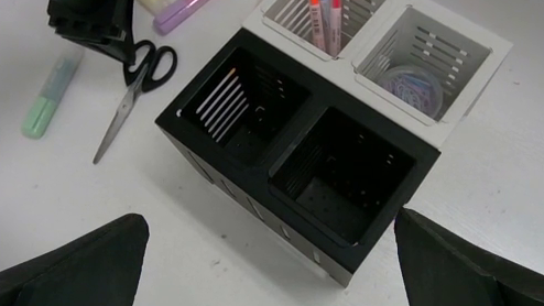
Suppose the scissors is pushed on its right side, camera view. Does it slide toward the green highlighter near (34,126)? yes
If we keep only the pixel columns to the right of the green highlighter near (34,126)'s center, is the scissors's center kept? yes
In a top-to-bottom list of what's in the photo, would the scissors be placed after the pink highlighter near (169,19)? yes
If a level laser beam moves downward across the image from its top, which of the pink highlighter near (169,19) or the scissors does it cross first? the pink highlighter
